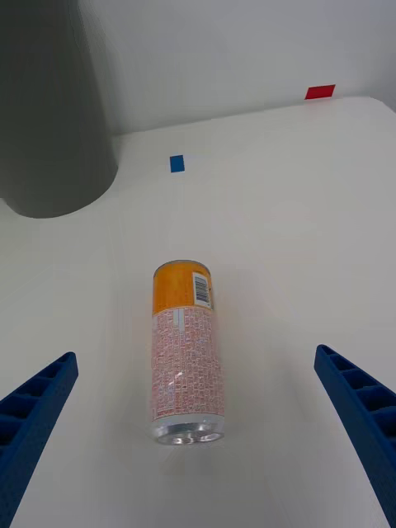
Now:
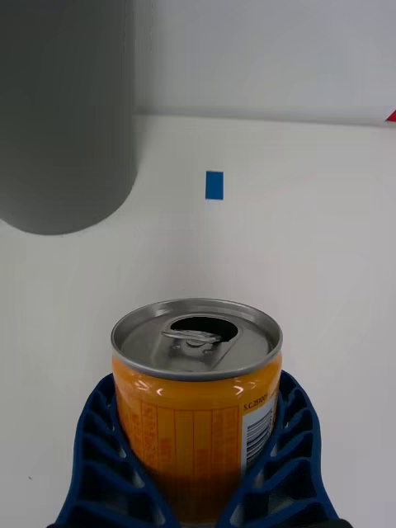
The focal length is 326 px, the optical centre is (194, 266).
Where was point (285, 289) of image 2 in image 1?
[240, 214]
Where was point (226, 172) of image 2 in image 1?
[185, 155]
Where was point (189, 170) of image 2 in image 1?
[156, 159]
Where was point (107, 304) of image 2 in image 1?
[103, 249]
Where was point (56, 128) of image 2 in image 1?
[46, 110]
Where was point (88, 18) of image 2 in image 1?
[53, 32]
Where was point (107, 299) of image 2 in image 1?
[102, 246]
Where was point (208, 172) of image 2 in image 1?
[171, 157]
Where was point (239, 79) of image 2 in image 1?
[182, 91]
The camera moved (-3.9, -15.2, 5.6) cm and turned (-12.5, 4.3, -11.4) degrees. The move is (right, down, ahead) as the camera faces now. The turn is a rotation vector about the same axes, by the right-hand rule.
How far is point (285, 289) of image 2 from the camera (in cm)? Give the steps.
Same point in image 1: (240, 214)
Lens distortion: small
Corrected for the turn = (240, 214) rotated by (12.5, -4.3, 11.4) degrees = (234, 147)
Disparity in y = 147 − 289 = -142 px
Pixels from centre = 147 − 266 = -119 px
Depth = (focal length × move down − pixels from centre × move ahead) / disparity = (326 × (-15.2) − (-119) × 5.6) / (-142) = (-4955.2 − (-666.4)) / (-142) = -4288.8 / (-142) = 30.2 cm
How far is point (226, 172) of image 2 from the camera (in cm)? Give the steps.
Same point in image 1: (185, 155)
Lens distortion: small
Corrected for the turn = (185, 155) rotated by (12.5, -4.3, 11.4) degrees = (190, 66)
Disparity in y = 66 − 172 = -106 px
Pixels from centre = 66 − 266 = -200 px
Depth = (focal length × move down − pixels from centre × move ahead) / disparity = (326 × (-15.2) − (-200) × 5.6) / (-106) = (-4955.2 − (-1120)) / (-106) = -3835.2 / (-106) = 36.2 cm
